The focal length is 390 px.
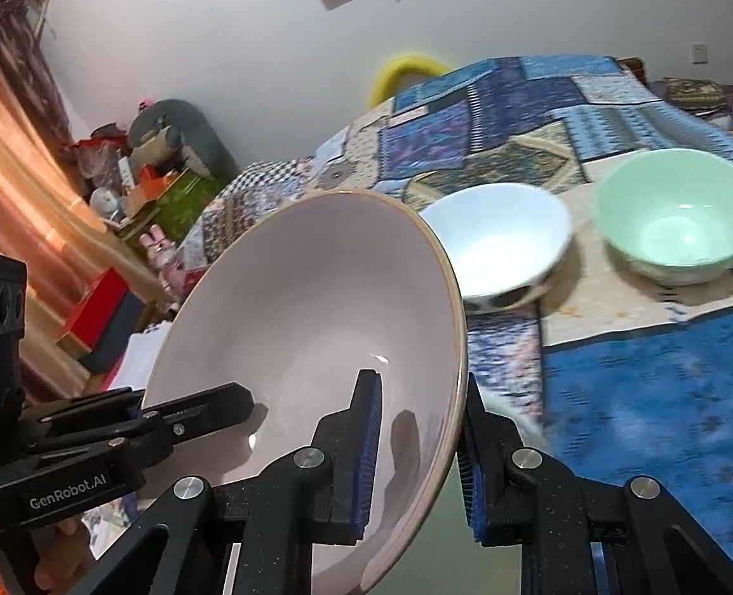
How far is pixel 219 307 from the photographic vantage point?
0.185m

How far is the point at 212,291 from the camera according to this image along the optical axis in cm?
18.4

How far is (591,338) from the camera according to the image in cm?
23.4

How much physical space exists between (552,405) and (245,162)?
1.865 meters

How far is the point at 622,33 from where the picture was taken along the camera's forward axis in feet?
3.342

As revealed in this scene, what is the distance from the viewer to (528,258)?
0.314 meters

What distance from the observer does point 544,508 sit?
5.9cm

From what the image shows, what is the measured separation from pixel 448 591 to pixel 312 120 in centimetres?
171.6

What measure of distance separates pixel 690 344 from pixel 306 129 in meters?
1.695

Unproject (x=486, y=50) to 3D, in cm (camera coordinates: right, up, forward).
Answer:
(43.3, 94.8, 123.2)

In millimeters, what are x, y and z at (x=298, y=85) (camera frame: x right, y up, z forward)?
(-307, 885, 1463)

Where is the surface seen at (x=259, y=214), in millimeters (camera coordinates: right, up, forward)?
(-289, 220, 1009)

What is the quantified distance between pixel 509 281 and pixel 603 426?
15.2 centimetres

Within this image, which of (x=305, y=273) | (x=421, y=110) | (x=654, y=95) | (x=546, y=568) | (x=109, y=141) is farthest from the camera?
(x=109, y=141)

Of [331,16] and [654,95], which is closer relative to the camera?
[654,95]

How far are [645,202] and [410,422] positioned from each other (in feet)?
0.960

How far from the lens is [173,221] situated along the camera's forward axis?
1.485 meters

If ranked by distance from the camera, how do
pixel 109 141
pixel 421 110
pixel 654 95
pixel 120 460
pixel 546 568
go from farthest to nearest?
pixel 109 141 → pixel 421 110 → pixel 654 95 → pixel 120 460 → pixel 546 568

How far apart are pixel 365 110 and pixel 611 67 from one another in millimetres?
1130

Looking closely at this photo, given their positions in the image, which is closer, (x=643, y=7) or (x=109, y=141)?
(x=643, y=7)

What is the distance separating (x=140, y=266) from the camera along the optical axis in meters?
1.639

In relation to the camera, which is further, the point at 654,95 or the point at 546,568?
the point at 654,95

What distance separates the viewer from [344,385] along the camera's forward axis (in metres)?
0.160
